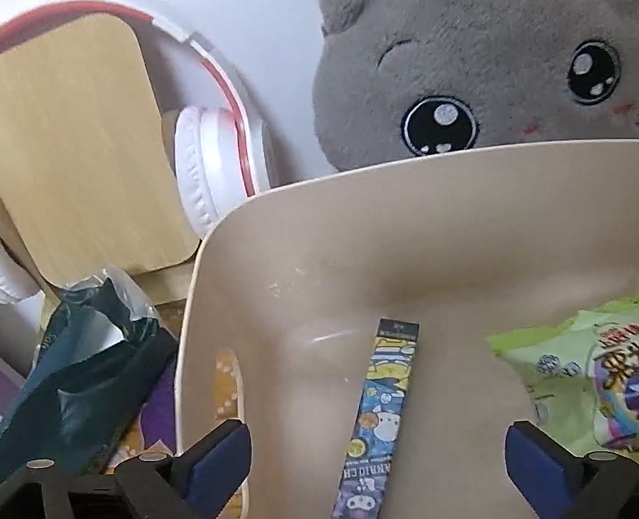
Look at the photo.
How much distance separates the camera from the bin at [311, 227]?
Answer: 26.8 cm
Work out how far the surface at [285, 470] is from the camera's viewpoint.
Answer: 26.8 cm
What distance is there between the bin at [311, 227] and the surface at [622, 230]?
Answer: 18.8 cm
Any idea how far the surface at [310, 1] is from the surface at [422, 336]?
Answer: 22.1 cm
